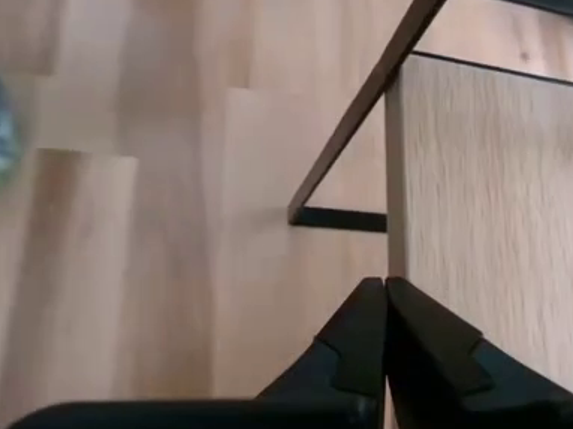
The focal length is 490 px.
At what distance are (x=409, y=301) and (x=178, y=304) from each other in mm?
171

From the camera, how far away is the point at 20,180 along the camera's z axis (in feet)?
0.801

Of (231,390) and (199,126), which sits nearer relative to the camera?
(231,390)

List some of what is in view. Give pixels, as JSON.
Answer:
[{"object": "shelf", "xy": [561, 227]}]

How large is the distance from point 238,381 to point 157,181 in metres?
0.108

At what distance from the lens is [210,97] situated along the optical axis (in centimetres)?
27.6

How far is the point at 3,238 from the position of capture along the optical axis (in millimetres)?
235

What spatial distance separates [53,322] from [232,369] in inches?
3.25

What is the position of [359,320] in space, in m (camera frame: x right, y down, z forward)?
(0.012, 0.018, 0.080)

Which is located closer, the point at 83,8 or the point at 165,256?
the point at 165,256

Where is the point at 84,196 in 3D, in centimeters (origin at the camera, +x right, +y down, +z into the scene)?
(-9.7, -0.9, 24.7)

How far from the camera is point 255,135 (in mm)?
274

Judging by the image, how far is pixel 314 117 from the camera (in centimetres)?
28.5

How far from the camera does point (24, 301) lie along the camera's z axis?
9.02 inches

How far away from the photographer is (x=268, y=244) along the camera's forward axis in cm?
25.8

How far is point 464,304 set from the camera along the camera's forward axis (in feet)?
0.380

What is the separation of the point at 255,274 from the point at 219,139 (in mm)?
76

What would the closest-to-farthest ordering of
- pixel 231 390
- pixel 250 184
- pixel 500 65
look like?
1. pixel 231 390
2. pixel 250 184
3. pixel 500 65
